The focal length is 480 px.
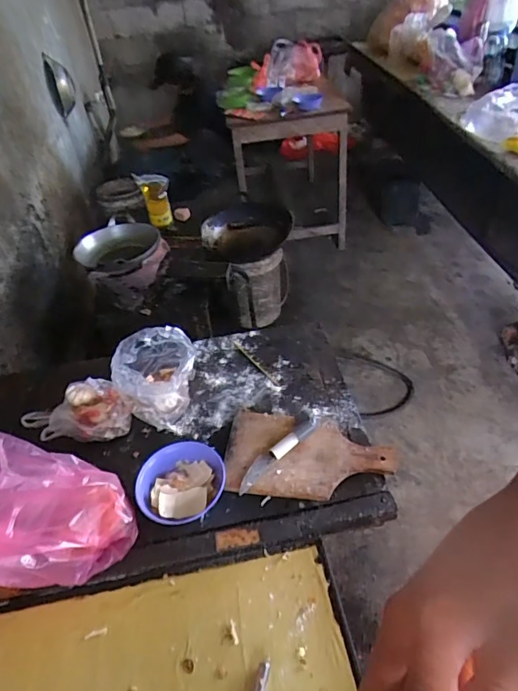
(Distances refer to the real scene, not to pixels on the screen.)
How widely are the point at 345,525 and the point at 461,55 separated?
7.506ft

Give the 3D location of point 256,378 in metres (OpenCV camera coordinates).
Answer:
(-0.005, 0.069, 1.014)

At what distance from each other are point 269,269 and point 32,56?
155.6 cm

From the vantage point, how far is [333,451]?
0.842m

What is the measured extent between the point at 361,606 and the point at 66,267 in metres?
1.708

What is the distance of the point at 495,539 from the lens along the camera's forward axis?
11.36 inches

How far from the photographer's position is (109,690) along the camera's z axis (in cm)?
64.0

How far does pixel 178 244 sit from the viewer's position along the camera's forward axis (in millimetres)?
1946

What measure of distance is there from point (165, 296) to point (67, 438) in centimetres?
81.0

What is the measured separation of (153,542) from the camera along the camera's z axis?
2.505 feet

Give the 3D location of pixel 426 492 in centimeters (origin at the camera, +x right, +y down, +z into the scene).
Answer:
(54.5, 47.9, 154.9)

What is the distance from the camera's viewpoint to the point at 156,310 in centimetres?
165.0

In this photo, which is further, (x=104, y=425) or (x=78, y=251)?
(x=78, y=251)

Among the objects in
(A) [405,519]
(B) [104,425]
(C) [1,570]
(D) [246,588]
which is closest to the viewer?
(C) [1,570]

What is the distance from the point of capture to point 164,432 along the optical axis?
3.034 feet

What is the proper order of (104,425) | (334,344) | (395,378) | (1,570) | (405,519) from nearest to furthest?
(1,570)
(104,425)
(405,519)
(395,378)
(334,344)

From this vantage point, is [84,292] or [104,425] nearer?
[104,425]

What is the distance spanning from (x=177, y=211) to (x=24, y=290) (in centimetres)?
77.2

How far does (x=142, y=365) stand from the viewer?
949 millimetres

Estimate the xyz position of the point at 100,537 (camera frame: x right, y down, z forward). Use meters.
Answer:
(-0.242, 0.293, 0.725)

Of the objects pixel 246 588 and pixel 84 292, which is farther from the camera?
pixel 84 292

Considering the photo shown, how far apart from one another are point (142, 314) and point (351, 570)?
1046 mm

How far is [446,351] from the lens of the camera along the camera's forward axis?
6.488 ft
